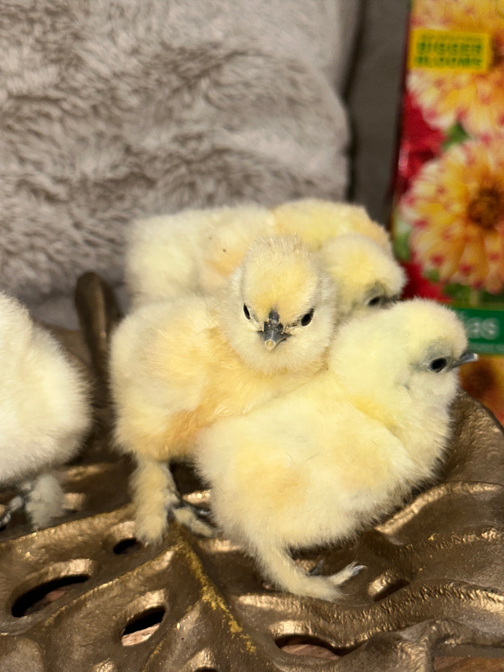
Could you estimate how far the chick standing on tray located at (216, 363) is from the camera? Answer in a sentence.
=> Seen from the camera, the chick standing on tray located at (216, 363) lies at a depth of 0.266 m.
